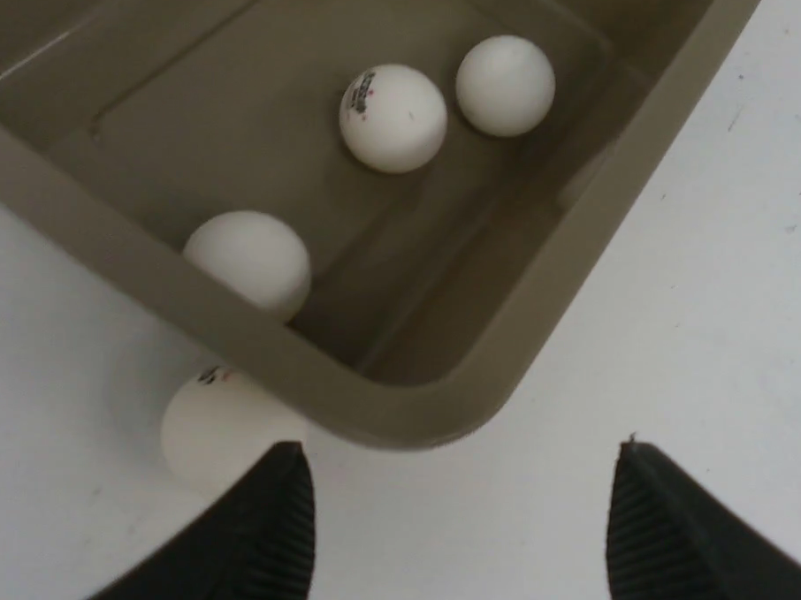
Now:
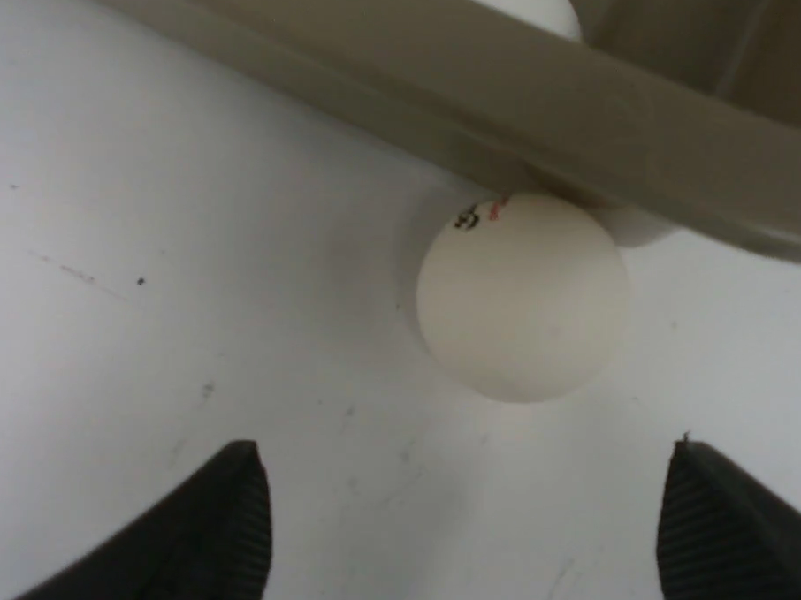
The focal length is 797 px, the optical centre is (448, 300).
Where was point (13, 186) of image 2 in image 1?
out of view
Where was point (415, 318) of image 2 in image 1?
[160, 434]
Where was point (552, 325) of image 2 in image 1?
[244, 457]
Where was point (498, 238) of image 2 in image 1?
[224, 397]
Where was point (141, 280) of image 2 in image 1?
out of view
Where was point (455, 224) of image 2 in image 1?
[199, 378]
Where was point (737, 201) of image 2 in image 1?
[325, 414]
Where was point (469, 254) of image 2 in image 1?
[202, 403]
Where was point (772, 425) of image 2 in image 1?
[380, 543]
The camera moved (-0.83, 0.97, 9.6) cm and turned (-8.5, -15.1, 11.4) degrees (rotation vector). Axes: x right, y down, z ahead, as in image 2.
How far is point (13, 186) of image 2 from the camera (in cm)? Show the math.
In image 1: out of view, so can't triangulate
Depth ≈ 19.2 cm
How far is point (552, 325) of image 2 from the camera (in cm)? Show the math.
In image 1: (244, 457)
Lens distortion: small
Corrected for the turn = (244, 457) rotated by (8.5, 15.1, -11.4) degrees = (481, 349)
Parallax in x = 481 - 552 = -71 px
Pixels from centre = 481 - 448 = 33 px
Depth = (focal length · move right - pixels from centre · move ahead) / parallax = (797 · (-0.83) - 33 · 9.6) / (-71) = (-661.51 - 316.8) / (-71) = -978.31 / (-71) = 13.8 cm
